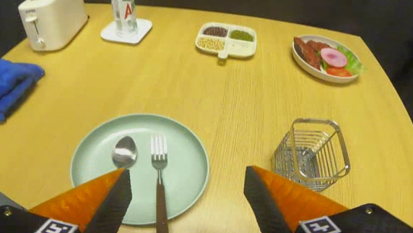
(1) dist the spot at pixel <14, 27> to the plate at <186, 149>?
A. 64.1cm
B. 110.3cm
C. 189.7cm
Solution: B
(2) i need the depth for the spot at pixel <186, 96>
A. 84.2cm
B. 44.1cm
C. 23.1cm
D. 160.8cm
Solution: B
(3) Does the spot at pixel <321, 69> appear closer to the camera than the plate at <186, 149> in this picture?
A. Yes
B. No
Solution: B
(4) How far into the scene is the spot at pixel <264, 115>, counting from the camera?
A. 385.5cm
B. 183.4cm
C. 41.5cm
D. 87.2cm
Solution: C
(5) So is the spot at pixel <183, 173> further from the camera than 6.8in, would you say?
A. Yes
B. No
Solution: A
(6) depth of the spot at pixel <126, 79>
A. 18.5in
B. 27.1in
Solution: A
